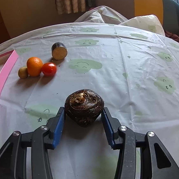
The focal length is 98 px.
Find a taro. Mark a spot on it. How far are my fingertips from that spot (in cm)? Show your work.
Where the fingertips would meet: at (84, 110), depth ≈ 12.9 cm
Taro: at (84, 107), depth ≈ 10.5 cm
Ahead = object depth − fingertip depth = 10.5 − 12.9 = -2.4 cm
Right of the fingertips ≈ 0.0 cm
Down from the fingertips ≈ -1.0 cm
Distance = √(ahead² + right² + down²) = √((-2.4)² + 0.0² + (-1.0)²) = 2.6 cm
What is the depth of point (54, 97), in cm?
15.3
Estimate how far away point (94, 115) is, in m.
0.10
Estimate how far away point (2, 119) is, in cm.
12.6
